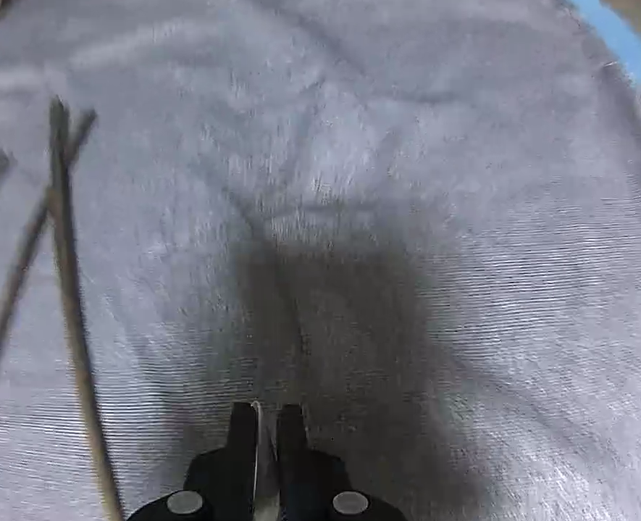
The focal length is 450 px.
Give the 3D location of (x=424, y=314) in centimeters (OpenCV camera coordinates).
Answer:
(3.9, 2.0, 16.4)

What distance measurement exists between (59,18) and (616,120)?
17.91 inches

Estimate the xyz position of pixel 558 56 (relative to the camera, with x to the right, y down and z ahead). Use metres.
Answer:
(0.158, -0.134, 0.238)

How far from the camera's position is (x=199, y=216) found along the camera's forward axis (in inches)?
7.56

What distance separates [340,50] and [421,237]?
134 millimetres

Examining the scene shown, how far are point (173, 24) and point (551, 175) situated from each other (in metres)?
0.27

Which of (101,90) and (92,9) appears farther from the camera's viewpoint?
(92,9)

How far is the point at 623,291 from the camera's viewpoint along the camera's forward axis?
0.533ft

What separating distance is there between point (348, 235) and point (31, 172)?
189 millimetres

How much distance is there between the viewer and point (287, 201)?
0.630 feet

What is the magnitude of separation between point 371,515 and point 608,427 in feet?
0.41

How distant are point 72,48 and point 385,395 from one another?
13.34 inches

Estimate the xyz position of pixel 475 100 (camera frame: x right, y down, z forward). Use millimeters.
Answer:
(85, -86, 219)

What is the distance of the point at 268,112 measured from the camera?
0.22 meters

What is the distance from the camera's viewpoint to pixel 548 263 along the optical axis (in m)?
0.17

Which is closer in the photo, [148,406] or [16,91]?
[148,406]

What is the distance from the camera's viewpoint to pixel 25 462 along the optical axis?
0.14 m

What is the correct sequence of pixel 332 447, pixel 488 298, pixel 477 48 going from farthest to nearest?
pixel 477 48, pixel 488 298, pixel 332 447

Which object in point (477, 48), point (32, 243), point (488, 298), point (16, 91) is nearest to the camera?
point (488, 298)

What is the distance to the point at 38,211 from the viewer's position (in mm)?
204

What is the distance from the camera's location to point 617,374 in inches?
5.75

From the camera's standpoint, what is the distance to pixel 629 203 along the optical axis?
0.18 m
